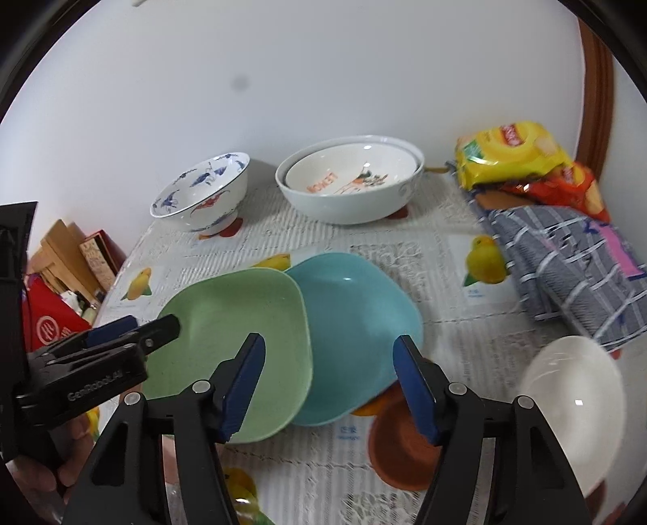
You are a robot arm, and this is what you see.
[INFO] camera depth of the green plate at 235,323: 19.8cm
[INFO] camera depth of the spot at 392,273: 25.0cm
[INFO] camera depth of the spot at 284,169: 32.7cm
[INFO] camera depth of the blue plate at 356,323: 21.6cm
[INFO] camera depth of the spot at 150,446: 4.6cm
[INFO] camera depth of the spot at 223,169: 39.5cm
